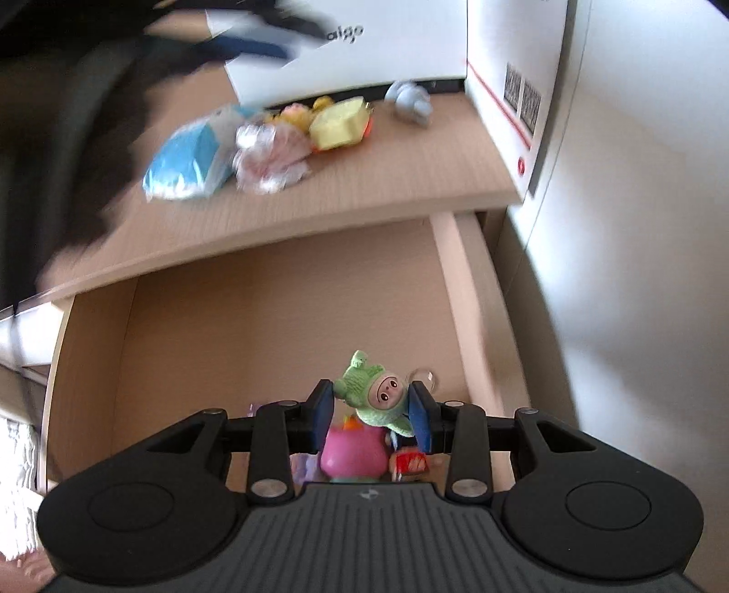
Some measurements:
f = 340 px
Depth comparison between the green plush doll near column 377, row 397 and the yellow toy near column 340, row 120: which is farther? Probably the yellow toy.
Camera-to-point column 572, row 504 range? It's roughly 48 mm from the lens.
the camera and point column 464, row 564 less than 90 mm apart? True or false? true
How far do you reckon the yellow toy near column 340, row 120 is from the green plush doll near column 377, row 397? They're about 255 mm apart.
